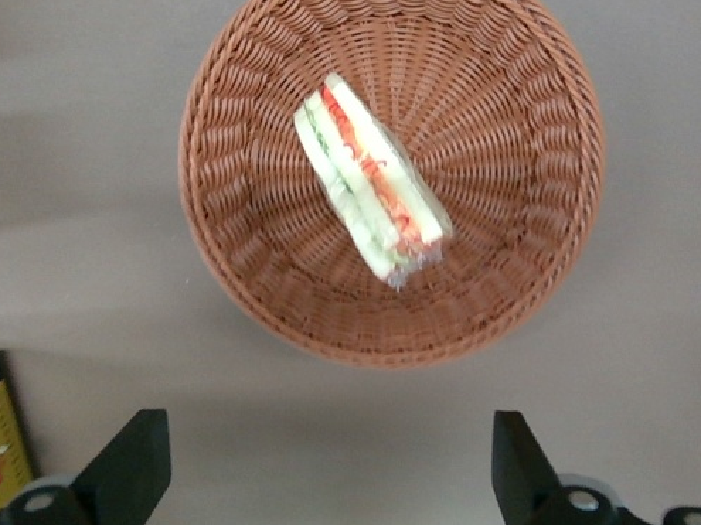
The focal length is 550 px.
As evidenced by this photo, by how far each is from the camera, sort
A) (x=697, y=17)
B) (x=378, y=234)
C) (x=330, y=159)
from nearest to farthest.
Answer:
(x=378, y=234)
(x=330, y=159)
(x=697, y=17)

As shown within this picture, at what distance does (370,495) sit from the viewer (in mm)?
530

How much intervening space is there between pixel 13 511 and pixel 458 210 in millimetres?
359

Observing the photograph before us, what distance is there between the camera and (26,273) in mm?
471

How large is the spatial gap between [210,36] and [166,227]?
0.504 feet

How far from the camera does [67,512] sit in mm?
107

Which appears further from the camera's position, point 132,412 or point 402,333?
point 132,412

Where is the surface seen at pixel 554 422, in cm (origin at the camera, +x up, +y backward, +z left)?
(-14.6, -49.6, -18.6)

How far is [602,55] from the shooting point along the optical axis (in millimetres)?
394

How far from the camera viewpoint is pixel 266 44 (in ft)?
1.218

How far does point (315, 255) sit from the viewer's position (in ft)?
1.447

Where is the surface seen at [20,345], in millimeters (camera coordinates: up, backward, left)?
(-72, -493, 287)

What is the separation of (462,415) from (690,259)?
236 millimetres

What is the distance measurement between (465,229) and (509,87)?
0.112 meters

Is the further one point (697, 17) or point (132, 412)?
point (132, 412)

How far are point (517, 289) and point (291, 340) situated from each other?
0.175 metres

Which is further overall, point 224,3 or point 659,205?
point 659,205

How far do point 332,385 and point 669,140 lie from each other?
0.344 metres

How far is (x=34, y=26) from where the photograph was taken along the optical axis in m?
0.407

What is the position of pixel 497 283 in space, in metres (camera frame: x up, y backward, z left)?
(-0.016, -0.422, -0.114)

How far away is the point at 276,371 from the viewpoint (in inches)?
19.31

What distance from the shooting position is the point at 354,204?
337 millimetres

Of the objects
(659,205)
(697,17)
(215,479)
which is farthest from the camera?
(215,479)
